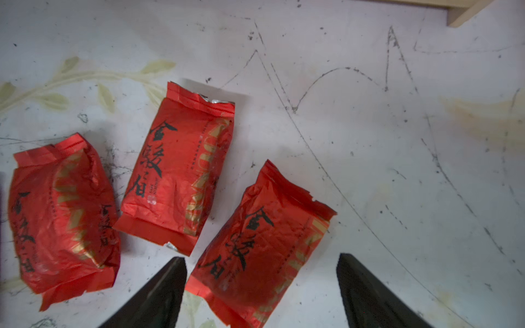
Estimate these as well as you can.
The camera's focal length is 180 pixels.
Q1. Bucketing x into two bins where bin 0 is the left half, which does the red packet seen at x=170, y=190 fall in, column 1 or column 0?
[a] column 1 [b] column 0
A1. [b]

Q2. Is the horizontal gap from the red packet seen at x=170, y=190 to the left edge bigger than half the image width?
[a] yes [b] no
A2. [b]

